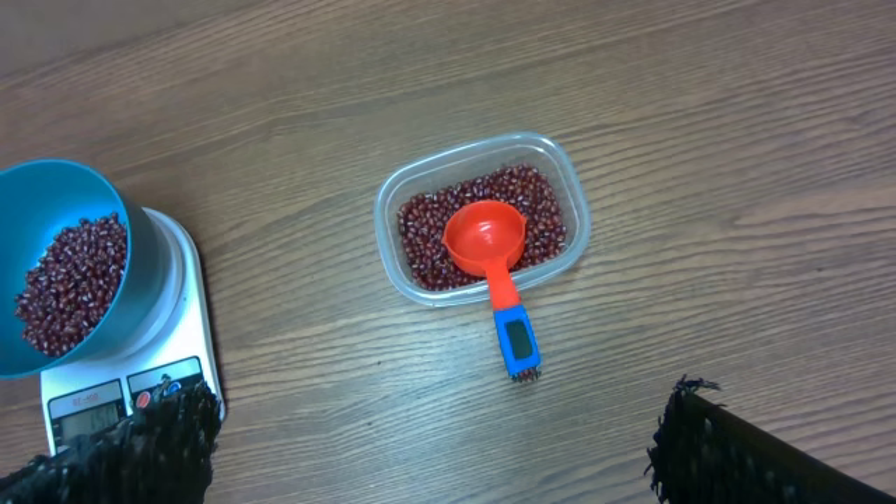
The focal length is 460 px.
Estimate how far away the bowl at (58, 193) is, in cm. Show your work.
True size: about 15.0 cm
Edges: (84, 165), (84, 359)
Size in pixels = 359 - 165 = 194 px
Distance from the camera = focal length * true size / size in pixels = 460 * 15.0 / 194 = 35.6 cm
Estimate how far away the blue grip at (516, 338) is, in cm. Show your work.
True size: about 4.1 cm
Edges: (509, 309), (525, 370)
Size in pixels = sqrt((525 - 509)^2 + (370 - 309)^2) = 63 px
Distance from the camera = focal length * true size / size in pixels = 460 * 4.1 / 63 = 29.9 cm
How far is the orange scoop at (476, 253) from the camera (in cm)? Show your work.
True size: about 5.7 cm
Edges: (450, 252), (520, 257)
Size in pixels = sqrt((520 - 450)^2 + (257 - 252)^2) = 70 px
Distance from the camera = focal length * true size / size in pixels = 460 * 5.7 / 70 = 37.5 cm
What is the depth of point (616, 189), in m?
0.416
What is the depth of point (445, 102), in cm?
45.6
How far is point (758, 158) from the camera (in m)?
0.410
